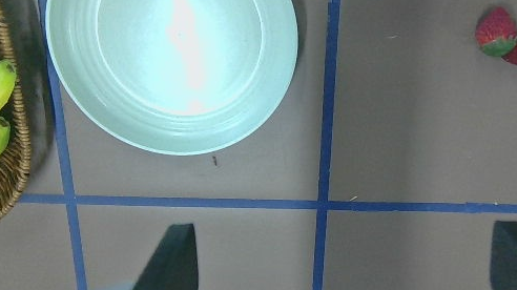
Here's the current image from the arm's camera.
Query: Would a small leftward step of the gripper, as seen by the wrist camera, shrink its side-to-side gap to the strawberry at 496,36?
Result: No.
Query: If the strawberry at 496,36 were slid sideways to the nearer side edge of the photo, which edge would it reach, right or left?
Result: Right.
